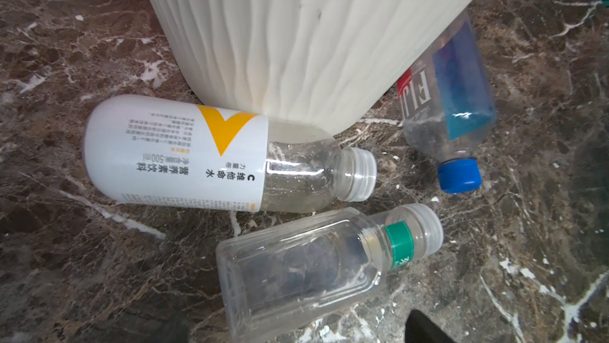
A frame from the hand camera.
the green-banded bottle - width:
0.06 m.
